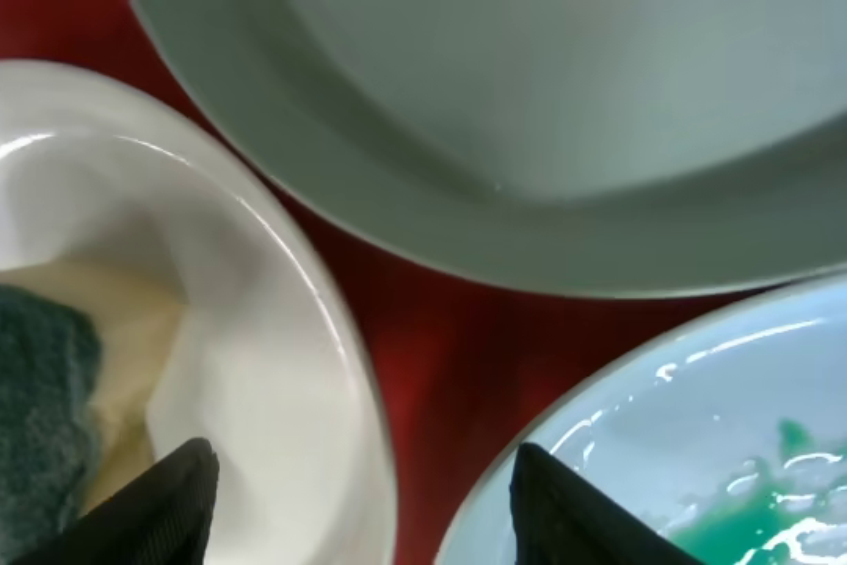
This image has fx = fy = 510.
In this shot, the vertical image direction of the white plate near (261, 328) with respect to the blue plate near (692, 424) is up.
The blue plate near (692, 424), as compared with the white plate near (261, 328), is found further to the right in the image.
